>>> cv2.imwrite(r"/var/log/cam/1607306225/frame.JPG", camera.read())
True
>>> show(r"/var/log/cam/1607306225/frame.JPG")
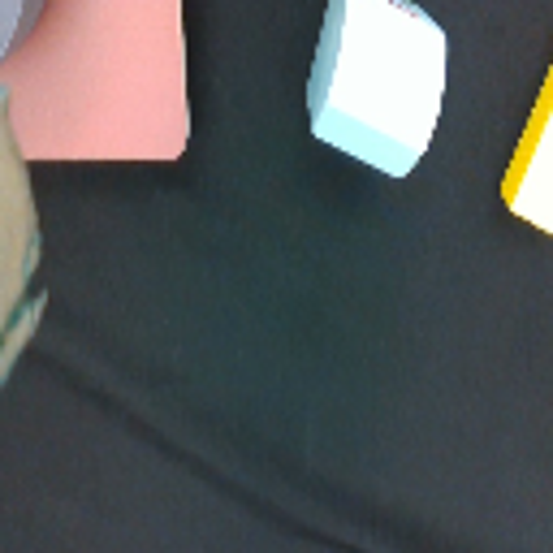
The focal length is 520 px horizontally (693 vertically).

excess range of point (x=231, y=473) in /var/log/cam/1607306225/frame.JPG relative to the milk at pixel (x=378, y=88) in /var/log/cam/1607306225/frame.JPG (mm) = 153
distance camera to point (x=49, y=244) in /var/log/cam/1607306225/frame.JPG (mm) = 329
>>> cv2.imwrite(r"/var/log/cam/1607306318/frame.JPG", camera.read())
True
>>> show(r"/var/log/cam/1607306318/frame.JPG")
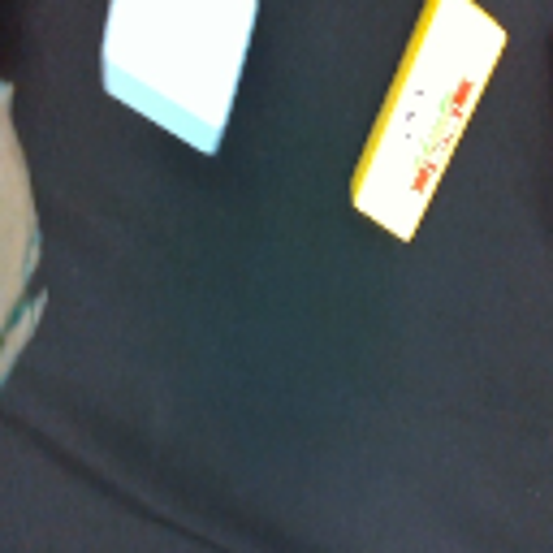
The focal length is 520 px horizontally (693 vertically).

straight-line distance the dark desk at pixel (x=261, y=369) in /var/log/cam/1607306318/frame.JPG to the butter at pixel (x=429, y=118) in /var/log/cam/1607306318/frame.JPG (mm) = 151
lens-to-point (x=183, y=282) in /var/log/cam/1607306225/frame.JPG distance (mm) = 337
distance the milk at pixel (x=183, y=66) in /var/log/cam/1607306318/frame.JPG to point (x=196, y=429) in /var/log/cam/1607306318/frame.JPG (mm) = 199
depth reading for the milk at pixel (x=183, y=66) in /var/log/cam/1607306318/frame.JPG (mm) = 205
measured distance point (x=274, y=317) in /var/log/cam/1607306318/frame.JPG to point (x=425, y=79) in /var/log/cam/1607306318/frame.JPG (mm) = 132
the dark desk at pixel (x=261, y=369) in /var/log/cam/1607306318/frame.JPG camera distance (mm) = 333
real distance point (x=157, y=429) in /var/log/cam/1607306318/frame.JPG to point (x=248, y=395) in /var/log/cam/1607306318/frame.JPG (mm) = 63
